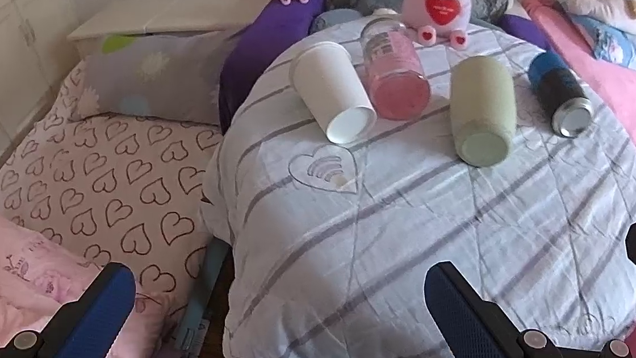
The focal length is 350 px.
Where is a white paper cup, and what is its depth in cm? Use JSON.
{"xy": [334, 100], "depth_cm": 32.7}
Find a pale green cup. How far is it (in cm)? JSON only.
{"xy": [481, 112], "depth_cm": 28.6}
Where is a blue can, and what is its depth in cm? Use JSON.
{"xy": [561, 95], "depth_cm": 31.3}
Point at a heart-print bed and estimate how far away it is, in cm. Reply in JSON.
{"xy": [104, 183], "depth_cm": 93.9}
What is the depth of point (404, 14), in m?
0.52
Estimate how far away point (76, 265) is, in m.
0.58
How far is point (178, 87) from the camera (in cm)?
105.7
